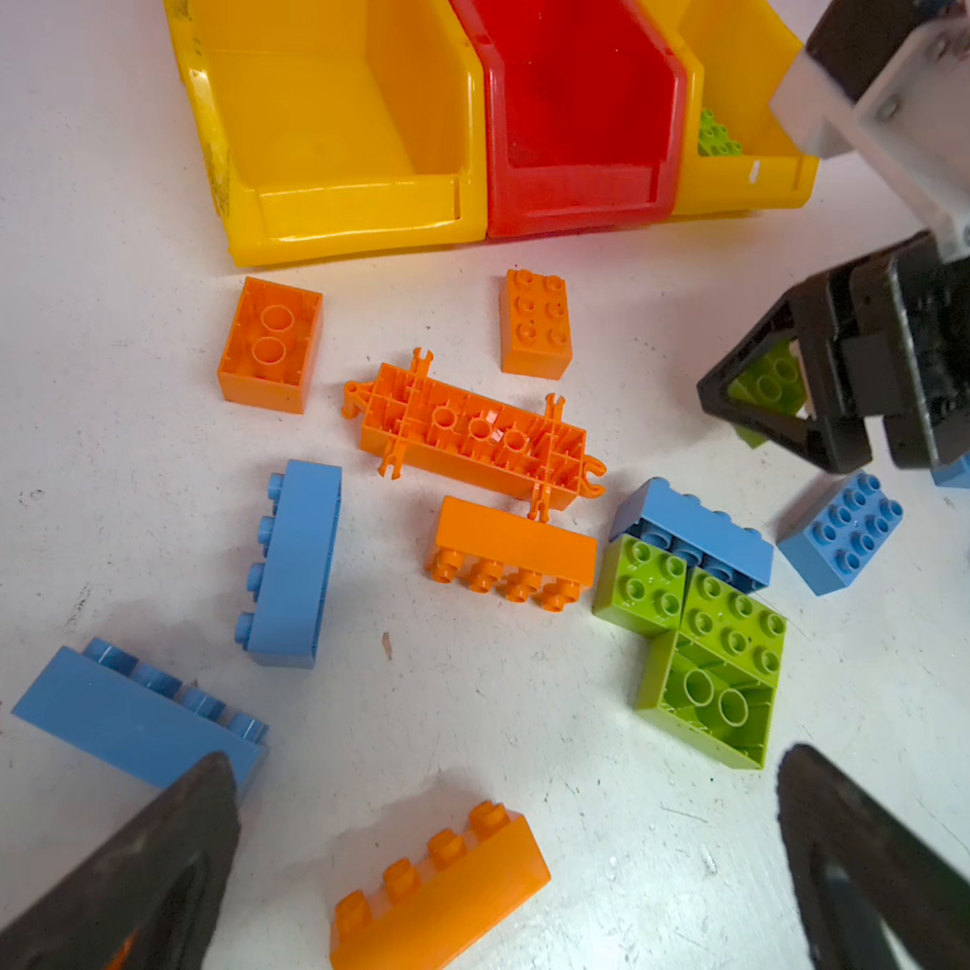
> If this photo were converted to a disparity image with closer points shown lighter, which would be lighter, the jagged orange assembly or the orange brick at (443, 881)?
The orange brick.
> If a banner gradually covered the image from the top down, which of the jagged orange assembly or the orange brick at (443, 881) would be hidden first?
The jagged orange assembly.
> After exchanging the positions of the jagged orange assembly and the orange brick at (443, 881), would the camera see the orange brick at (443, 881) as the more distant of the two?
Yes.
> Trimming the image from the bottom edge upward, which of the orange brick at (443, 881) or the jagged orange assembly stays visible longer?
The jagged orange assembly.
